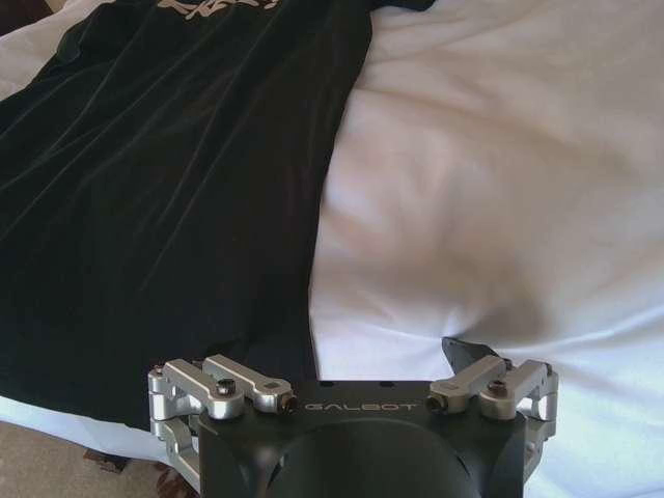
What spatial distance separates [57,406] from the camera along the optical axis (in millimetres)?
260

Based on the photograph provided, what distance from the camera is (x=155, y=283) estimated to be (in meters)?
0.244

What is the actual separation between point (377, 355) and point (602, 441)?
3.99 inches

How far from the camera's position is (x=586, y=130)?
0.636 ft

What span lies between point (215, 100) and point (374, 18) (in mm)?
158

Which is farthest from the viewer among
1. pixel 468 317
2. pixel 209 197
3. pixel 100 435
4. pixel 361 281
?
pixel 100 435

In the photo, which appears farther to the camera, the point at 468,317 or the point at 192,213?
the point at 192,213

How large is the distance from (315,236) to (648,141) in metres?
0.161

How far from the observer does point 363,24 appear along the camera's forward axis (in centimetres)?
31.6

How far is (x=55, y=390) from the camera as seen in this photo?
0.258 metres

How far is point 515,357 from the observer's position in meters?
0.176

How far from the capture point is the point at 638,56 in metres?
0.207

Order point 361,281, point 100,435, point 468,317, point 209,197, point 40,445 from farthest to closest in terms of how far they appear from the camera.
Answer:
point 40,445 → point 100,435 → point 209,197 → point 361,281 → point 468,317

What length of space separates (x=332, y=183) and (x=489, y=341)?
0.118 meters

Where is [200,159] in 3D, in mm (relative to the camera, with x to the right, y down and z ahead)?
(-82, -60, 263)

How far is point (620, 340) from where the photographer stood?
0.531 feet

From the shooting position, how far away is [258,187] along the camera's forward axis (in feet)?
0.796

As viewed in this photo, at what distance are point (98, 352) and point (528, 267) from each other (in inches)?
9.72

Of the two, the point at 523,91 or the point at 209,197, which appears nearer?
the point at 523,91

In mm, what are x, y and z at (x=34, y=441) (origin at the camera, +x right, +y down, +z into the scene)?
(-705, 457, 971)

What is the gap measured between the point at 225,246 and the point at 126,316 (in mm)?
77

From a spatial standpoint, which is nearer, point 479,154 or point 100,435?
point 479,154

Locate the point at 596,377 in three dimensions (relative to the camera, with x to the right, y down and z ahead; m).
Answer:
(0.111, 0.052, 0.166)
